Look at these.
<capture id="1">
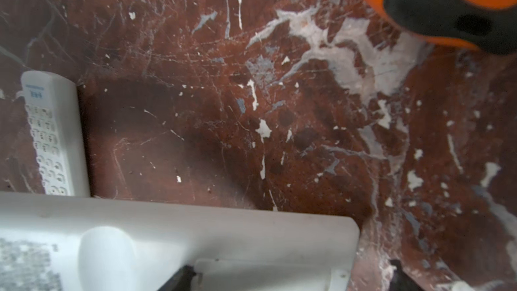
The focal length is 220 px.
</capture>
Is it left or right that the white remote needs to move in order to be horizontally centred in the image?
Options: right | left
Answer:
right
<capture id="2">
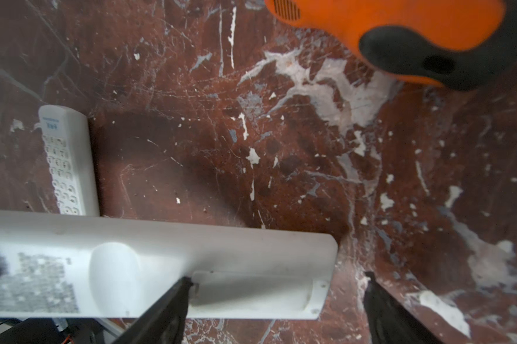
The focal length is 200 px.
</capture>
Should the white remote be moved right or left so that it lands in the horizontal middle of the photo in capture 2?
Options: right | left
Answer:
right
